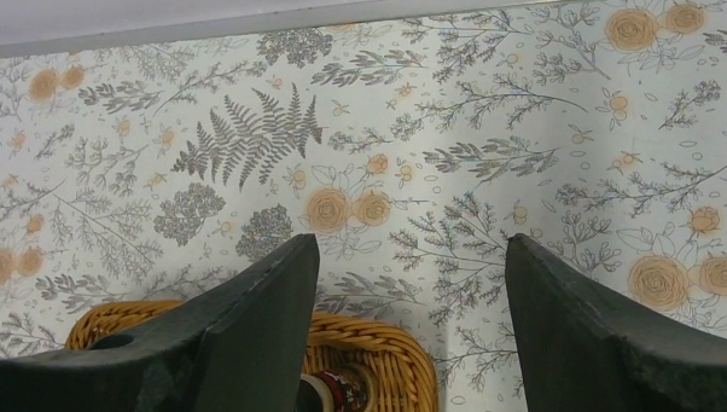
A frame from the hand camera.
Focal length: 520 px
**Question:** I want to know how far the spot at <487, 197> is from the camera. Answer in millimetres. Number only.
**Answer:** 407

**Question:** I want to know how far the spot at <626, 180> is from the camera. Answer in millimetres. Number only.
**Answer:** 373

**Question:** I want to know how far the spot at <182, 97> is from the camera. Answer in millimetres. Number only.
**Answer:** 538

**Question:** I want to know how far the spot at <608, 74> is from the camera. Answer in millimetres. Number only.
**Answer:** 395

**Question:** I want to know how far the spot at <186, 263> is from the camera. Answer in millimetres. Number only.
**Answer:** 487

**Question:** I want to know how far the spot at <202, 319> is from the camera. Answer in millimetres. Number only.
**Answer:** 89

